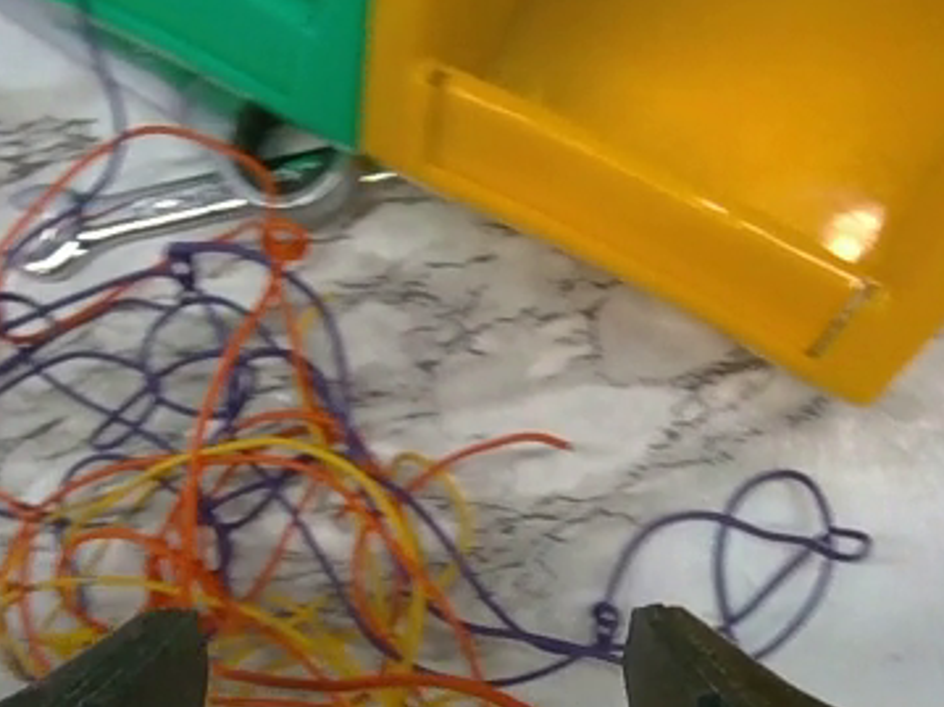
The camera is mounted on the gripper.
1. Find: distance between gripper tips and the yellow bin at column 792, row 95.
about 6.3in
